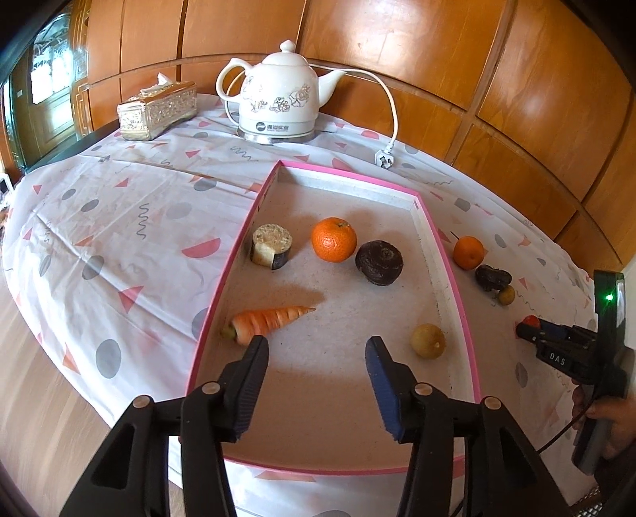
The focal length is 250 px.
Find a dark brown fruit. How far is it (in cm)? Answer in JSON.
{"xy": [378, 259], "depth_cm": 20.2}
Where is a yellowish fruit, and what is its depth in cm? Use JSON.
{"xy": [427, 338], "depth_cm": 16.4}
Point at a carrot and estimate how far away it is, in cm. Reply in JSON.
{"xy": [248, 323], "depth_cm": 15.1}
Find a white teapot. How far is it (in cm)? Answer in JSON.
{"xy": [281, 96], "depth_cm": 31.3}
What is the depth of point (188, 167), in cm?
29.8
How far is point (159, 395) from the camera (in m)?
0.125
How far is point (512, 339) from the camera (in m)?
0.214
